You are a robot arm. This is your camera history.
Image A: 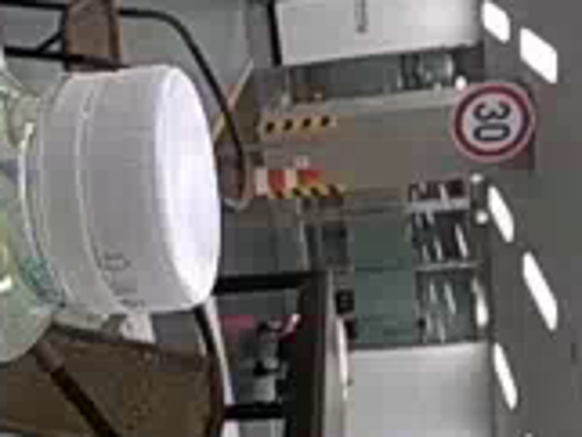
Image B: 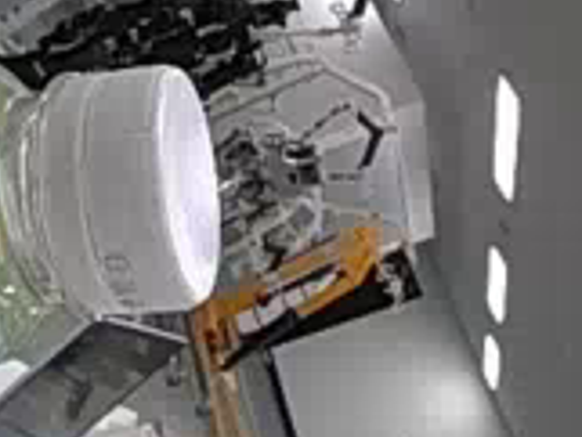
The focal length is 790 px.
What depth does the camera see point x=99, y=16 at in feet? Maybe 9.4 feet.
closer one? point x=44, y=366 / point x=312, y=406 Point x=44, y=366 is nearer the lens.
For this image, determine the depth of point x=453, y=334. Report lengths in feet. Looks like 27.1 feet.
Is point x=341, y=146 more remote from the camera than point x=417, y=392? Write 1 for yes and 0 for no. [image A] 0
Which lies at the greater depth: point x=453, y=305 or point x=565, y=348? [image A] My answer is point x=453, y=305.
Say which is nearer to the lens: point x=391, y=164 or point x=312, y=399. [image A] Point x=312, y=399 is closer.
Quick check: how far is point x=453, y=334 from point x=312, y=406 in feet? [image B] About 5.3 feet.
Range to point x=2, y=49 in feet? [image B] Roughly 10.5 feet.
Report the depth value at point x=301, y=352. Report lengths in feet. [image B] Roughly 27.3 feet from the viewpoint.
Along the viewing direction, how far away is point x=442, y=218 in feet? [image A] 31.9 feet, roughly.
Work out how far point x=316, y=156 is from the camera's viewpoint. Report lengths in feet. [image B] It's about 13.5 feet away.
